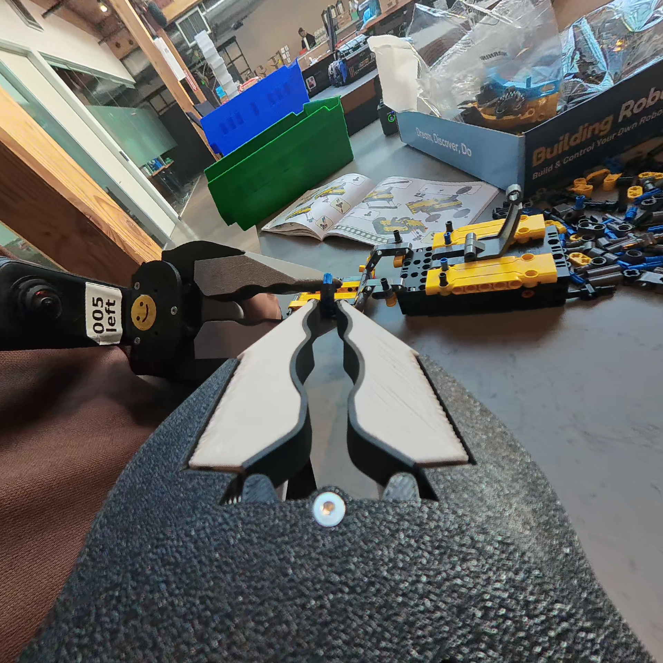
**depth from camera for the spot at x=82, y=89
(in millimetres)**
4354 millimetres from the camera.

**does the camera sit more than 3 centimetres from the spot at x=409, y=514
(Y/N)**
Y

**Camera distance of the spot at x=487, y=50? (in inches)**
11.6 inches from the camera.

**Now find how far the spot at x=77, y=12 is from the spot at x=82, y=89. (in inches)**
Just about 54.4 inches.

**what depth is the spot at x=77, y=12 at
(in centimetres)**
Somewhere near 449.8 centimetres.

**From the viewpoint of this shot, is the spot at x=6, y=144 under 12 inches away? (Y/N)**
N

